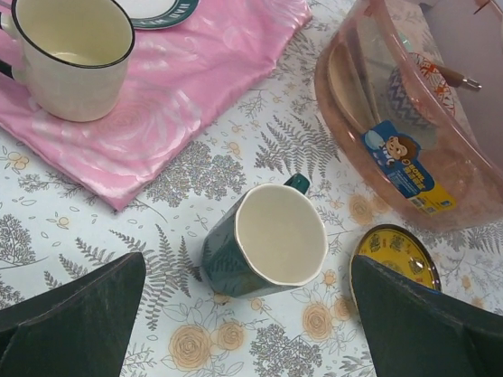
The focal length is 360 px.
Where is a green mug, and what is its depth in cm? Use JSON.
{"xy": [266, 248], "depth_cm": 27.0}
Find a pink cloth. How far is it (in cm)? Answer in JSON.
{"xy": [190, 70], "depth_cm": 41.4}
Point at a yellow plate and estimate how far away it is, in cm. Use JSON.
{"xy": [386, 243], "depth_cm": 46.4}
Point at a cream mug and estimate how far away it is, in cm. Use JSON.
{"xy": [75, 42], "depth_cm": 33.5}
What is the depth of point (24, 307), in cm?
8.8
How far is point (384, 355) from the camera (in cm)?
11.4
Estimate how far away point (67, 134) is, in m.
0.33
